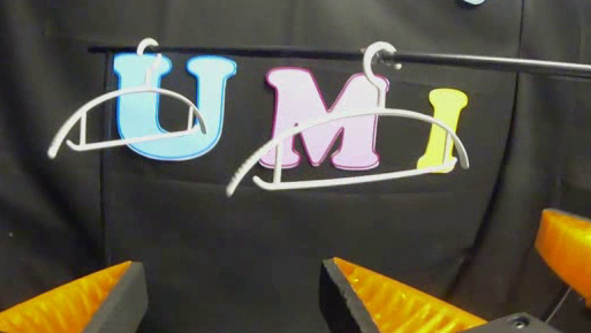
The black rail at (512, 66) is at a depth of 15.9 inches.
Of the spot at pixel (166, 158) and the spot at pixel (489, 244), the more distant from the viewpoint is the spot at pixel (489, 244).
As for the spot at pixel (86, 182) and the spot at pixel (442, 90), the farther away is the spot at pixel (442, 90).
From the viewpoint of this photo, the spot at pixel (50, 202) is 35.7 inches away.
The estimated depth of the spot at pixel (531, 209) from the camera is 46.2 inches.
